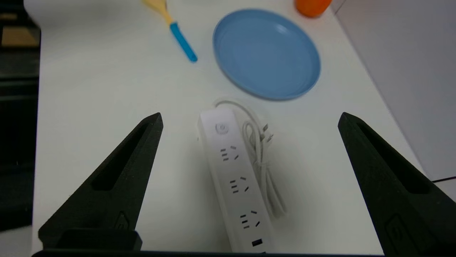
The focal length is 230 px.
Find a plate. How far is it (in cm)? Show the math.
Location: (265, 50)
Endpoints: (215, 28), (316, 81)
Size in the image = √((316 - 215)² + (81 - 28)²) = 114 px
Physical size ≈ 20.1 cm
Distance = focal length · physical size / size in the image = 230 · 20.1 / 114 = 40.6 cm
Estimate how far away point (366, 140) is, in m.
0.095
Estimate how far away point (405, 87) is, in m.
0.416
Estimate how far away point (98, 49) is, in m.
0.353
